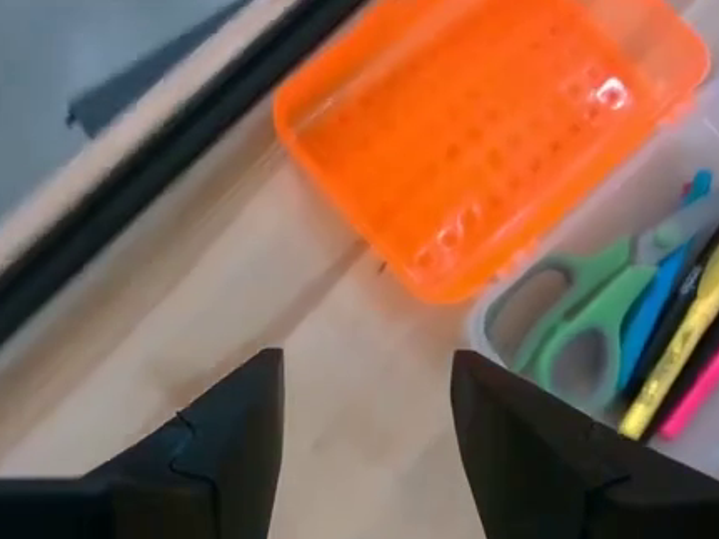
- How far back from the lens is point <624, 266> in millimeters?
= 282
- How far away does point <341, 319> sit from the point where this was shot in millimeters?
= 269
- Give the depth of point <82, 419> relative to the camera. Report lengths in millimeters.
= 237
- Is point <576, 136> nearer to the camera than point <17, 189>, or the other way round?
= point <576, 136>
- Can you tell how far point <184, 159> is from the camera in millimeters?
= 260
- Find the depth of point <361, 64>. Report lengths in millimeters.
= 281
